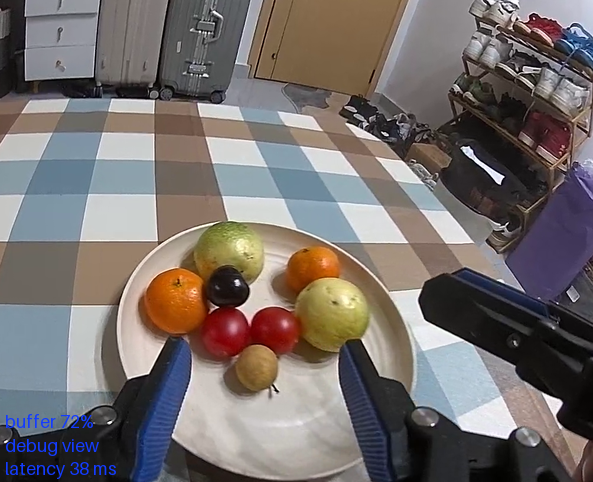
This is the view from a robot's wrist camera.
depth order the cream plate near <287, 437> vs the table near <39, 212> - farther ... The table.
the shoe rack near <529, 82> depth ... 116cm.
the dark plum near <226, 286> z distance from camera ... 21cm.
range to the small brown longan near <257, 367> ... 20cm.
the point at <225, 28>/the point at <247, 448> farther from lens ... The point at <225, 28>.
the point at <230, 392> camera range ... 20cm.
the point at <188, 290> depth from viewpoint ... 21cm.
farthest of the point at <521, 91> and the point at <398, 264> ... The point at <521, 91>.
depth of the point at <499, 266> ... 136cm.
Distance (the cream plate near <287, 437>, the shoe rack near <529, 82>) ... 156cm.
